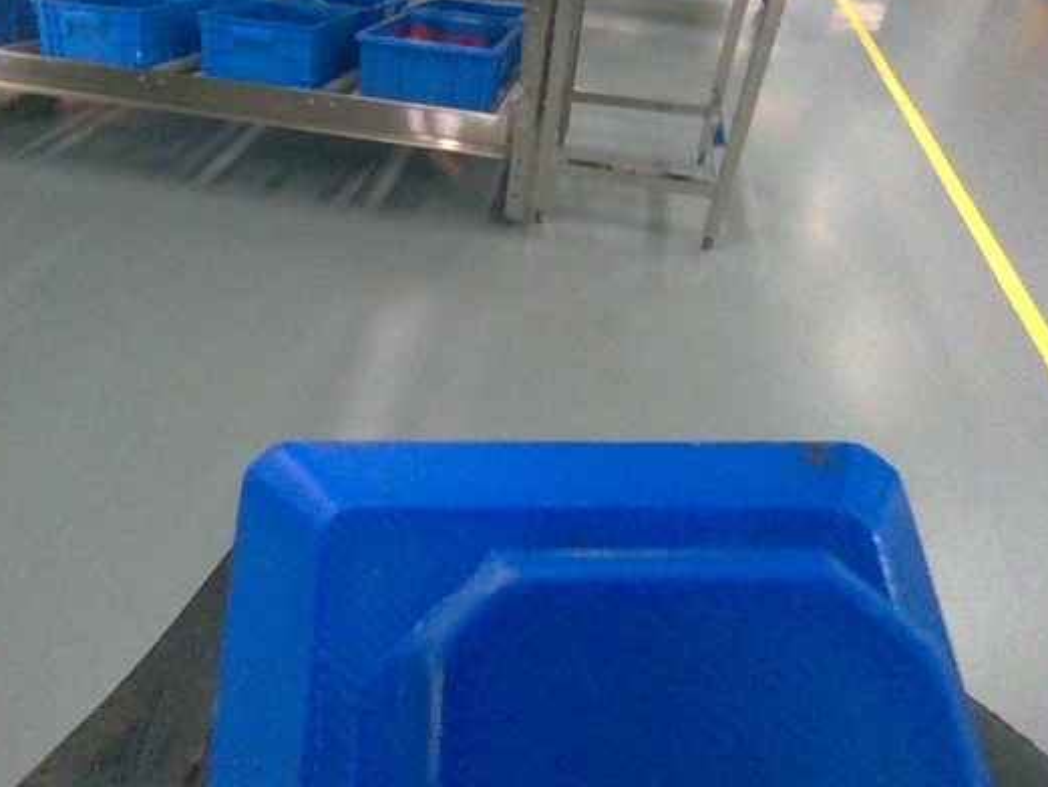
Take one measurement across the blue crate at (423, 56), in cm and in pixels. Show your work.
Real size ≈ 40.7 cm
Edges: (361, 49), (517, 68)
Apparent size = sqrt((517 - 361)^2 + (68 - 49)^2) = 157 px
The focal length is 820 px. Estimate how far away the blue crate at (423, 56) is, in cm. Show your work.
Depth = focal length * real size / apparent size = 820 * 40.7 / 157 = 212.6 cm
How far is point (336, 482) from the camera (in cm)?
6.7
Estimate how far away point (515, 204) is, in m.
2.26
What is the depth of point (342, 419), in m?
1.62
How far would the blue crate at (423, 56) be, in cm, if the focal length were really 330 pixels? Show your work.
Depth = focal length * real size / apparent size = 330 * 40.7 / 157 = 85.5 cm
